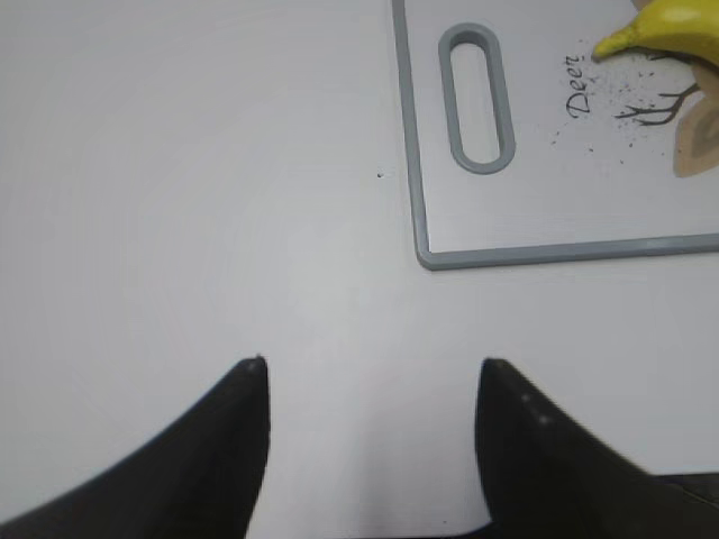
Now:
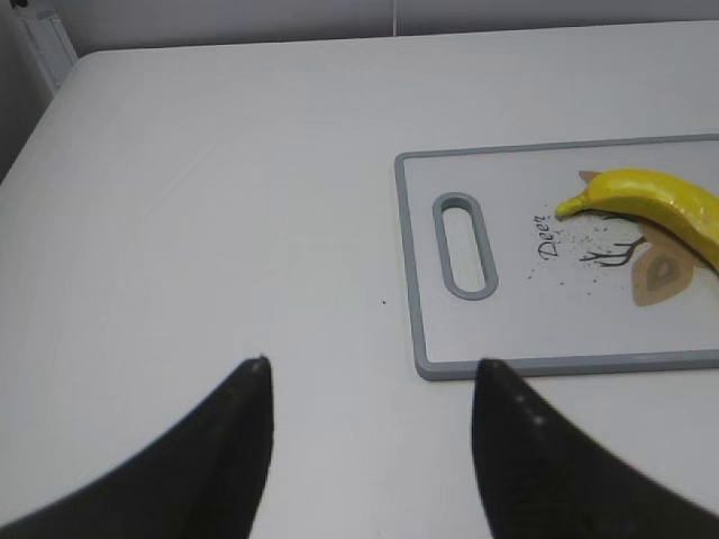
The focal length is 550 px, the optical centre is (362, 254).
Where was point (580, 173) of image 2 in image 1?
out of view
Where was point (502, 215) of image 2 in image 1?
[526, 54]
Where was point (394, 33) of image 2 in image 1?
out of view
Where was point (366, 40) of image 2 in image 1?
out of view
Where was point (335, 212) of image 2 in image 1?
[316, 52]
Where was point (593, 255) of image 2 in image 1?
[633, 110]
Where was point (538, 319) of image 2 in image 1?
[559, 196]
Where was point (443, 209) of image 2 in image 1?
[451, 46]
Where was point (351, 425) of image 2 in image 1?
[344, 322]
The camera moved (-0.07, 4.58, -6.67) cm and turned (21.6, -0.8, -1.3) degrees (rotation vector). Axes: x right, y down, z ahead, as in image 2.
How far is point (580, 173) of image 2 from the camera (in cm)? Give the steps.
Match in image 1: out of view, so can't triangulate
Estimated depth ≈ 46.9 cm
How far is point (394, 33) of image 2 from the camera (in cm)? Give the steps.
Match in image 1: out of view, so can't triangulate
Estimated depth ≈ 65.3 cm
